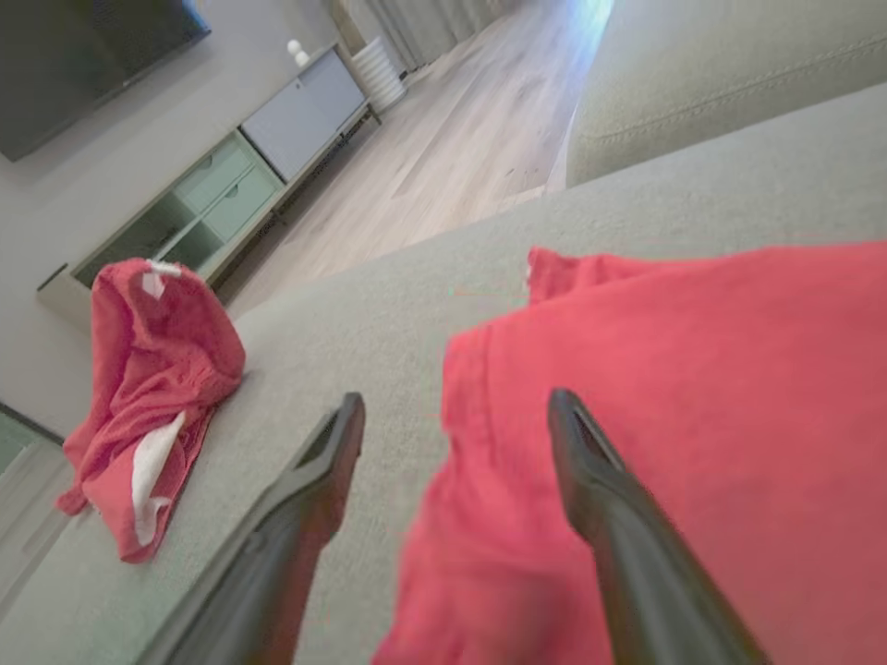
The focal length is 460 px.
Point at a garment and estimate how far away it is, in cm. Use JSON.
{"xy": [166, 347], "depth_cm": 33.4}
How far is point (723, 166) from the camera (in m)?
0.227
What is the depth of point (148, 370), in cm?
34.6
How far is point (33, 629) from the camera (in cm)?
32.2
